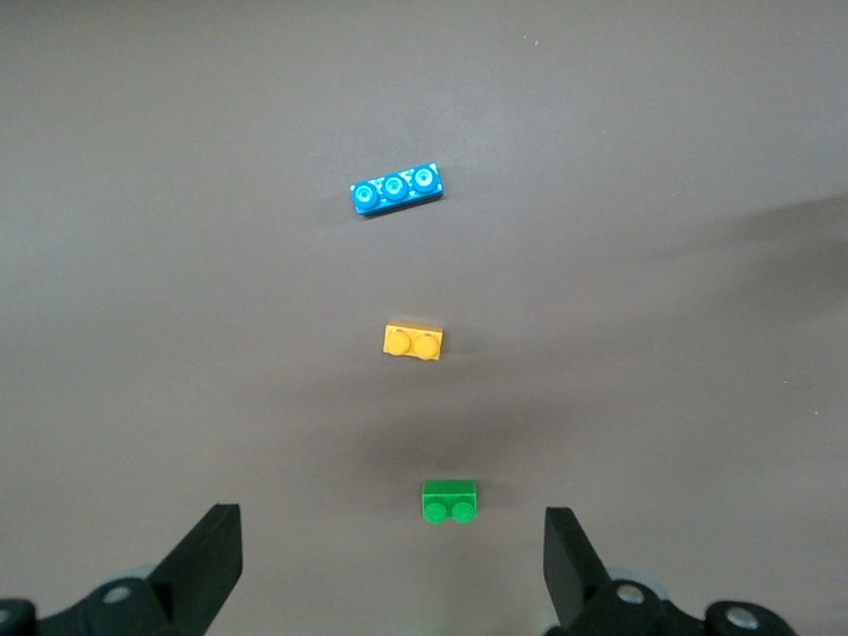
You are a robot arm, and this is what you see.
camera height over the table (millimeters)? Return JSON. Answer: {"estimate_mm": 591}
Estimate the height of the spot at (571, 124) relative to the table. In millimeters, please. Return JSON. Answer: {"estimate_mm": 0}
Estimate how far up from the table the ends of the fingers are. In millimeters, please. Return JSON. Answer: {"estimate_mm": 439}
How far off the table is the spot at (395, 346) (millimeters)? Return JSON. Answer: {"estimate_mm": 43}
